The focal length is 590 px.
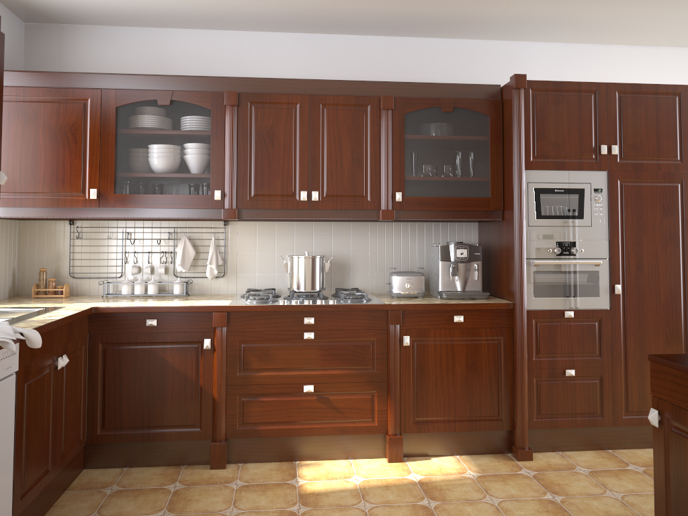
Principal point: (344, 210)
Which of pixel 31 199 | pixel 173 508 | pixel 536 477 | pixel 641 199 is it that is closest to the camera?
pixel 173 508

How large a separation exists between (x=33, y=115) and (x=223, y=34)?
3.97 feet

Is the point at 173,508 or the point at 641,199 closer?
the point at 173,508

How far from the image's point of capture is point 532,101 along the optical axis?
3.27 metres

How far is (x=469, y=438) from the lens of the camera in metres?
3.17

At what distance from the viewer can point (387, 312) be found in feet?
10.3

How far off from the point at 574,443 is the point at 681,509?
5.33ft

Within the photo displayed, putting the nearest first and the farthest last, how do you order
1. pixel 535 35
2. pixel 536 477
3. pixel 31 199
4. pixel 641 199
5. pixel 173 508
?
pixel 173 508 → pixel 536 477 → pixel 31 199 → pixel 641 199 → pixel 535 35

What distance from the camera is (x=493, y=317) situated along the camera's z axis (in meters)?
3.19

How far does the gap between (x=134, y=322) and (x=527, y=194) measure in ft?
7.13

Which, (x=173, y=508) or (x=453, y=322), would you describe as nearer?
(x=173, y=508)

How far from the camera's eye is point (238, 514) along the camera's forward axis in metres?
2.47

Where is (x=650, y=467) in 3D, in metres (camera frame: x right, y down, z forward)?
(1.55, 1.30, 3.00)

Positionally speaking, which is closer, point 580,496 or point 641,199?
point 580,496

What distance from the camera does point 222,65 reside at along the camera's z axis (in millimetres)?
3678

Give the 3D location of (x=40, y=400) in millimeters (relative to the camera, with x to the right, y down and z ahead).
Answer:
(-1217, 764, 2383)

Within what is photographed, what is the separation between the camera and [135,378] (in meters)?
2.98

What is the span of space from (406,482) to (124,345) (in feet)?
5.05

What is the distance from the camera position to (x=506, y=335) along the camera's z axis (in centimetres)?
319

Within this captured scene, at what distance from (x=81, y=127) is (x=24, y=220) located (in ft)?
2.42

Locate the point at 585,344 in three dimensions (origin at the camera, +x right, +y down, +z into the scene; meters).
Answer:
(1.32, 0.73, 3.23)

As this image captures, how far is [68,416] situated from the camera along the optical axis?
8.83 feet

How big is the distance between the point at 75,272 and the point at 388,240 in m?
1.90
